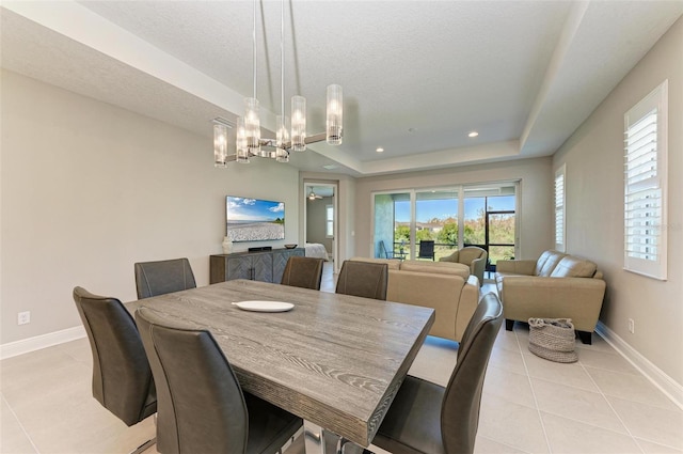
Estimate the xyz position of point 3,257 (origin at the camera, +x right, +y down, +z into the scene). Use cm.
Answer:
(-310, 28, 243)

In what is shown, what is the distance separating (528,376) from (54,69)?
193 inches

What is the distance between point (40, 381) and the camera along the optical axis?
2.06 meters

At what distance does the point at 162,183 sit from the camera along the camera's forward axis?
3570 millimetres

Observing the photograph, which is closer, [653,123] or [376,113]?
[653,123]

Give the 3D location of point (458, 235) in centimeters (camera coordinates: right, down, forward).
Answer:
(260, 19, 590)

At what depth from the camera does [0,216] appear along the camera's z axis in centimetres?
241

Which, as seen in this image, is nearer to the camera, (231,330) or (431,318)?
(231,330)

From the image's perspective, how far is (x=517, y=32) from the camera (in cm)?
220

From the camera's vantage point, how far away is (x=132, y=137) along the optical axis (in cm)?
328

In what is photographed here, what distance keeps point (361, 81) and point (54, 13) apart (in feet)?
8.26

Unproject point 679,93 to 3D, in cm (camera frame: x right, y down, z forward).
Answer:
(232, -92, 182)

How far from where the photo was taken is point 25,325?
2.54 metres

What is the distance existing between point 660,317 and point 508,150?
368 cm

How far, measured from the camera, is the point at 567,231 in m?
4.03

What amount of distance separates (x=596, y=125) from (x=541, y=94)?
759mm

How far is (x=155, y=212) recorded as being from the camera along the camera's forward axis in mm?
3492

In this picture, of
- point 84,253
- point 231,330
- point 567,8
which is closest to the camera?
point 231,330

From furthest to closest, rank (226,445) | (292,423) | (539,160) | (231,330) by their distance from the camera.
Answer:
(539,160) > (231,330) > (292,423) > (226,445)

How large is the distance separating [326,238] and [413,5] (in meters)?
9.36

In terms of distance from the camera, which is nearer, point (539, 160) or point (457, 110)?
point (457, 110)

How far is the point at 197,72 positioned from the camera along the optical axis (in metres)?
2.80

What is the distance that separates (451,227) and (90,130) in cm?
624
